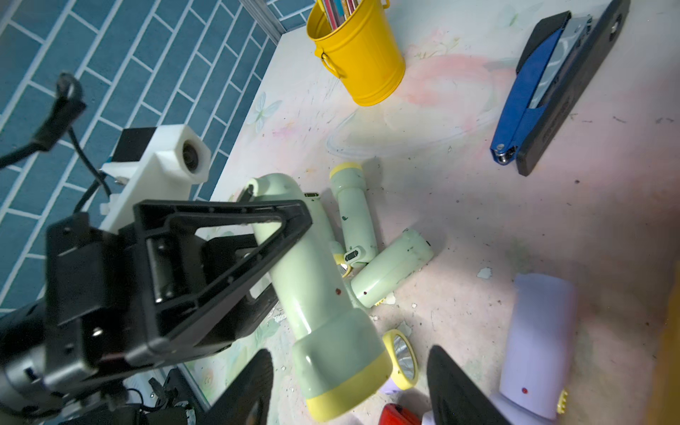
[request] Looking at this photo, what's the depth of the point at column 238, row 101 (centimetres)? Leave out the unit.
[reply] 63.0
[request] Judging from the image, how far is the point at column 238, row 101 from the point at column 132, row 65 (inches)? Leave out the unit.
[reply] 8.4
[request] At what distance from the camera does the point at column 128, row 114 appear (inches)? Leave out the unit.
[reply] 18.8
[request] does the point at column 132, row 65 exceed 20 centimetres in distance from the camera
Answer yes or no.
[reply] yes
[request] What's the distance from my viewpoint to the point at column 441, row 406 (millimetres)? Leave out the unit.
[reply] 80
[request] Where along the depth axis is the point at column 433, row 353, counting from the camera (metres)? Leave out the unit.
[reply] 0.089
